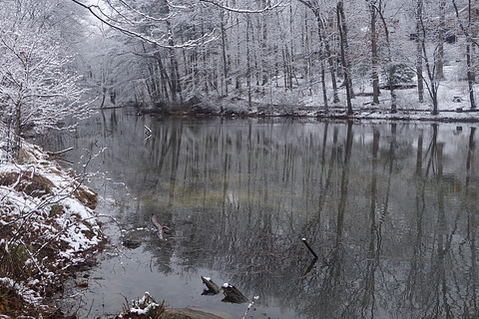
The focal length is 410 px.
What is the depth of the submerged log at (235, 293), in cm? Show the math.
Edges: (221, 290), (248, 300)
True span ≈ 32.0 cm
Span in the image = √((248 - 221)² + (300 - 290)²) = 29 px
Distance from the camera = focal length · true span / span in the image = 410 · 32.0 / 29 = 452.4 cm
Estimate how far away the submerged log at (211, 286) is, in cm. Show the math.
Edges: (200, 276), (220, 292)
True span ≈ 30.3 cm
Span in the image = √((220 - 200)² + (292 - 276)²) = 26 px
Distance from the camera = focal length · true span / span in the image = 410 · 30.3 / 26 = 477.8 cm
